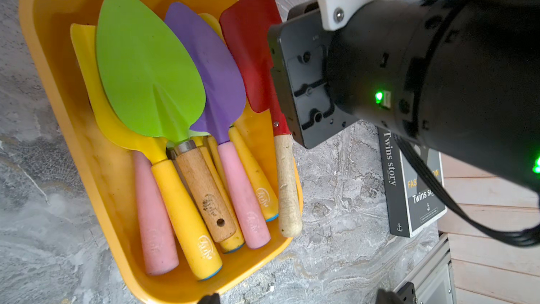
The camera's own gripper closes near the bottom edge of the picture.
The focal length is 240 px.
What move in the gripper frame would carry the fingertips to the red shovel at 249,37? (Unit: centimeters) 3.9 cm to the left, then 8.5 cm up, then 15.5 cm forward.
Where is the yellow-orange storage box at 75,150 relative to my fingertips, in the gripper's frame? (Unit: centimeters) 13.6 cm to the left, then 2.9 cm up, then 7.3 cm forward.
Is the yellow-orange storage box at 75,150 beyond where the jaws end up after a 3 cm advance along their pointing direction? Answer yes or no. Yes.
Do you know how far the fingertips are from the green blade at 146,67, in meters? About 0.178 m.
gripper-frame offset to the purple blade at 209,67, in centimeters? 7.4 cm to the left, then 6.5 cm up, then 15.3 cm forward.
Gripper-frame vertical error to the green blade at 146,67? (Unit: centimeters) 6.8 cm up.
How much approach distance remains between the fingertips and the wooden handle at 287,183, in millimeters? About 112 mm.
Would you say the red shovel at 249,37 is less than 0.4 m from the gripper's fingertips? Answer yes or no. Yes.
